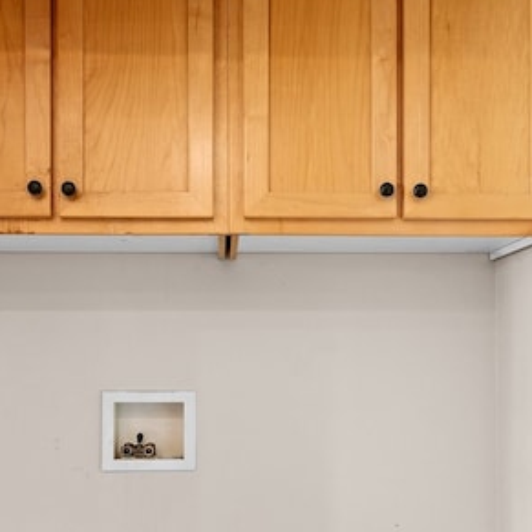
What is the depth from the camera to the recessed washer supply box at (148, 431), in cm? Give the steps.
Edges: (100, 431), (196, 431)
True span across the line of sight ≈ 23.6 cm
Span in pixels = 196 - 100 = 96 px
Focal length ≈ 700 px
Distance from the camera = focal length * true span / span in pixels = 700 * 23.6 / 96 = 172.1 cm
